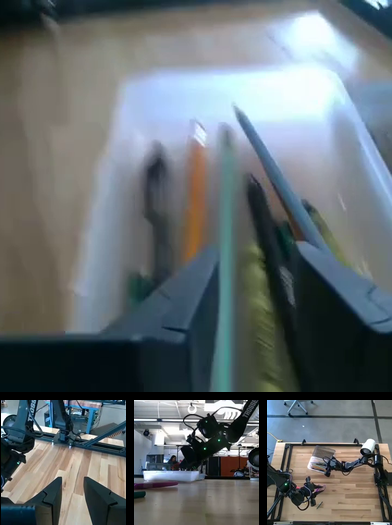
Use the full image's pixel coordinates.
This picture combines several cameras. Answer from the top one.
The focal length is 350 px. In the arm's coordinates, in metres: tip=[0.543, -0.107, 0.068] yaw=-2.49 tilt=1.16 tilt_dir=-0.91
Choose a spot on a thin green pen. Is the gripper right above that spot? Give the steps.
Thin green pen: at (224, 207)
Spot straight below the gripper: (244, 336)
Gap right in the image: about -0.008 m
Gap up in the image: about 0.070 m
Image right, in the arm's axes = (cos(yaw), sin(yaw)) = (cos(-2.49), sin(-2.49)) = (-0.795, -0.606)
Image up, in the arm's axes = (-sin(yaw), cos(yaw)) = (0.606, -0.795)
Move = gap right * image right + gap up * image up = -0.008 * (-0.795, -0.606) + 0.070 * (0.606, -0.795) = (0.049, -0.051) m
New position = tip + move = (0.543, -0.107) + (0.049, -0.051) = (0.592, -0.158) m
Distance to move = sqrt(0.049^2 + (-0.051)^2) = 0.071 m
Lined up (within 0.02 m)? 0.071 >= 0.02, so no
